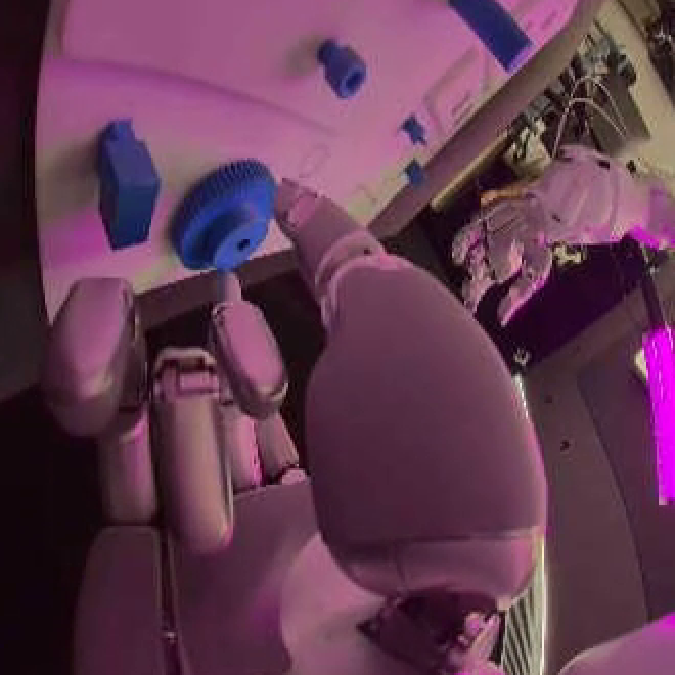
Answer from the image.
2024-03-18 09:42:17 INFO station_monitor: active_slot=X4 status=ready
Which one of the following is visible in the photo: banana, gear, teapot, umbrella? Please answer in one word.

Gear

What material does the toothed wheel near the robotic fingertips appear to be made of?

Blue plastic

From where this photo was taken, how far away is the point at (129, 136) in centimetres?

5.5

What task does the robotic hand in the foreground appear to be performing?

Grasping a blue gear

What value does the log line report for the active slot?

X4

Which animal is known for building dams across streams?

The beaver

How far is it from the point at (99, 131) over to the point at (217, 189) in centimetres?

5.6

